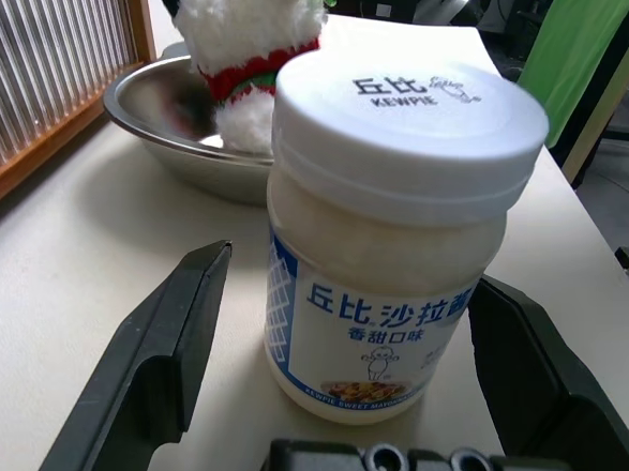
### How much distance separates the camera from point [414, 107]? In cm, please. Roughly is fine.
7 centimetres

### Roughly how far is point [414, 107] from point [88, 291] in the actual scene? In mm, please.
147 millimetres

